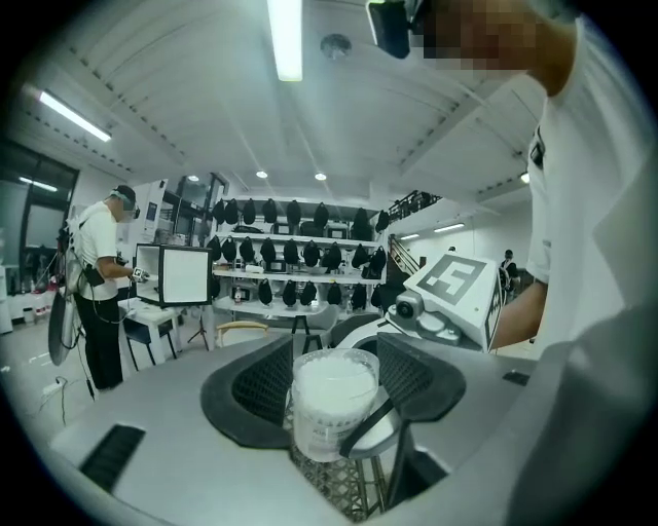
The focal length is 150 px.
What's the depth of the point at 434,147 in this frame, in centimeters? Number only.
143.2
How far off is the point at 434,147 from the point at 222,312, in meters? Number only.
3.522
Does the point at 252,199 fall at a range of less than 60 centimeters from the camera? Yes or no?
no
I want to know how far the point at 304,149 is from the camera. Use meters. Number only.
1.978
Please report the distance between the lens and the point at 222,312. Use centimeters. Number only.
185.6
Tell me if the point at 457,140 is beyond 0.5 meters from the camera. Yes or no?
yes
